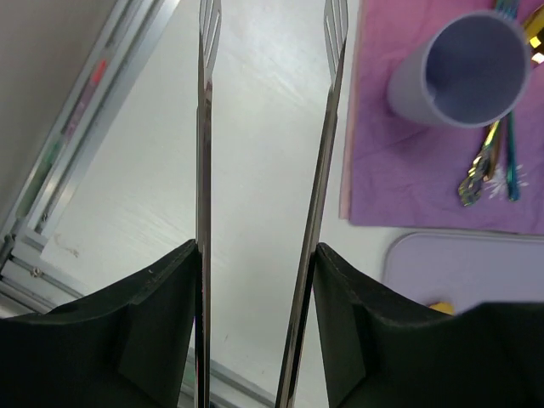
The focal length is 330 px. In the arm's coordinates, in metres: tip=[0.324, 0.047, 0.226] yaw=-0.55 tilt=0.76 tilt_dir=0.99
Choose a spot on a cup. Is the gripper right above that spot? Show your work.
Cup: pixel (465, 78)
Spot straight below the gripper: (258, 200)
Offset right in the picture ≈ 0.173 m
Offset up in the picture ≈ 0.111 m
Picture right, in the arm's axes = (cos(yaw), sin(yaw)) = (cos(-0.55), sin(-0.55)) = (0.853, -0.523)
Picture up, in the arm's axes = (-sin(yaw), cos(yaw)) = (0.523, 0.853)
Move = offset right × picture right + offset up × picture up = 0.173 × (0.853, -0.523) + 0.111 × (0.523, 0.853) = (0.206, 0.004) m
Target = tip + move = (0.324, 0.047) + (0.206, 0.004) = (0.530, 0.051) m
Length of the move = √(0.206² + 0.004²) = 0.206 m
Lined up (within 0.02 m)? 0.206 ≥ 0.02, so no
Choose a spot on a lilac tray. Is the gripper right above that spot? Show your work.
Lilac tray: pixel (465, 271)
Spot straight below the gripper: (258, 200)
Offset right in the picture ≈ 0.232 m
Offset up in the picture ≈ -0.078 m
Picture right, in the arm's axes = (cos(yaw), sin(yaw)) = (cos(-0.55), sin(-0.55)) = (0.853, -0.523)
Picture up, in the arm's axes = (-sin(yaw), cos(yaw)) = (0.523, 0.853)
Move = offset right × picture right + offset up × picture up = 0.232 × (0.853, -0.523) + (-0.078) × (0.523, 0.853) = (0.157, -0.188) m
Target = tip + move = (0.324, 0.047) + (0.157, -0.188) = (0.481, -0.141) m
Length of the move = √(0.157² + (-0.188)²) = 0.245 m
Lined up (within 0.02 m)? 0.245 ≥ 0.02, so no
